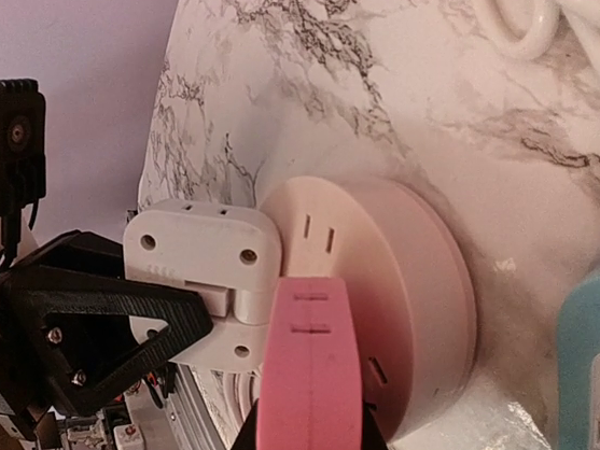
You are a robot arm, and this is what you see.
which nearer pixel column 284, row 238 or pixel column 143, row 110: Pixel column 284, row 238
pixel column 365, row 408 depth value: 82 millimetres
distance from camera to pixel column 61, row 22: 371 millimetres
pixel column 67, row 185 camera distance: 495 millimetres
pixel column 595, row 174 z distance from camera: 74 millimetres
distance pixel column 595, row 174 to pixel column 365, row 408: 83 millimetres
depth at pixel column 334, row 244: 108 millimetres
